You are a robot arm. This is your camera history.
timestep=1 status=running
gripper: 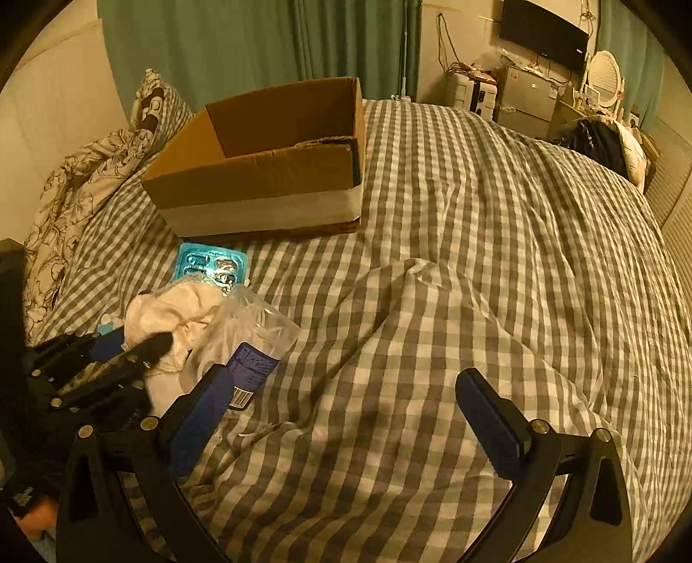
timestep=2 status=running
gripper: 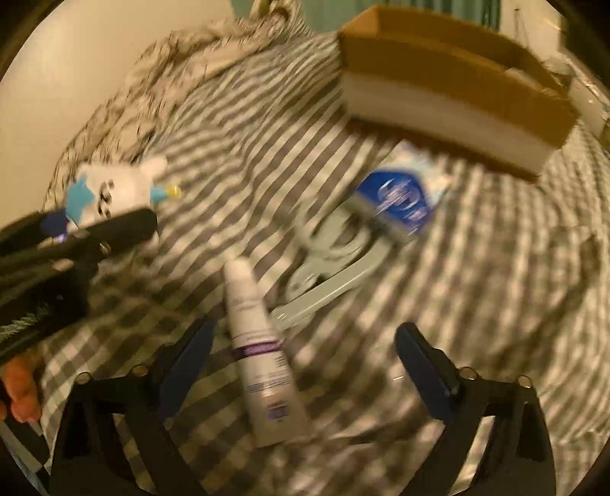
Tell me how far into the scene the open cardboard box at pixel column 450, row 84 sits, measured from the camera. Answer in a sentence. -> The distance between the lens and the open cardboard box at pixel column 450, row 84 is 114 mm.
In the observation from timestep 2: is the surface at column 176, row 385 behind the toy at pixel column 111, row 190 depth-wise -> Nope.
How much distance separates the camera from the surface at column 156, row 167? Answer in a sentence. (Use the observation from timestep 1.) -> The surface at column 156, row 167 is at a depth of 208 mm.
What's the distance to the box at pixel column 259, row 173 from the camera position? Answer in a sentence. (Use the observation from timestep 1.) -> The range from the camera to the box at pixel column 259, row 173 is 195 mm.
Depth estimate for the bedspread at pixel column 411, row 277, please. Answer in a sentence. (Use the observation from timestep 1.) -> The distance from the camera to the bedspread at pixel column 411, row 277 is 182 mm.
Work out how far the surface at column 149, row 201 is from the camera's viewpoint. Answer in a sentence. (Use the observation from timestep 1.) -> The range from the camera to the surface at column 149, row 201 is 340 mm.
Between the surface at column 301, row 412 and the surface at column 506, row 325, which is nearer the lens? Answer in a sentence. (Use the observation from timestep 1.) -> Between the surface at column 506, row 325 and the surface at column 301, row 412, the one that comes first in depth is the surface at column 301, row 412.
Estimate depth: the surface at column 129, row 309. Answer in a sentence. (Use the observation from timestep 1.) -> The estimated depth of the surface at column 129, row 309 from the camera is 148 mm.
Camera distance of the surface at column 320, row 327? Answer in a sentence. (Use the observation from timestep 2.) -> The distance between the lens and the surface at column 320, row 327 is 142 mm.
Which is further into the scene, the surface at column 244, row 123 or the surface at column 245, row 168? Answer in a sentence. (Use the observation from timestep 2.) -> Comparing the surface at column 245, row 168 and the surface at column 244, row 123, the more distant object is the surface at column 244, row 123.
